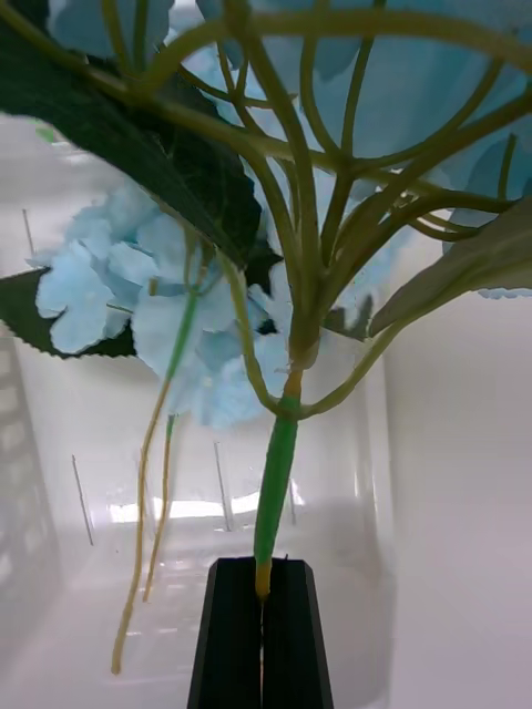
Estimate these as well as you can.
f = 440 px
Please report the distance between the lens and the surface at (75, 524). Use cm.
32.8 cm
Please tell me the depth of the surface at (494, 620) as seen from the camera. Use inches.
14.0 in
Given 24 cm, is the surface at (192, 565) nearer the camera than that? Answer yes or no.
no
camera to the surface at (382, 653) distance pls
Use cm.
25.4 cm
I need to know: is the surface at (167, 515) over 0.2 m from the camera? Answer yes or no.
yes
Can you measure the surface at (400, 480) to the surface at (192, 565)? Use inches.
6.8 in
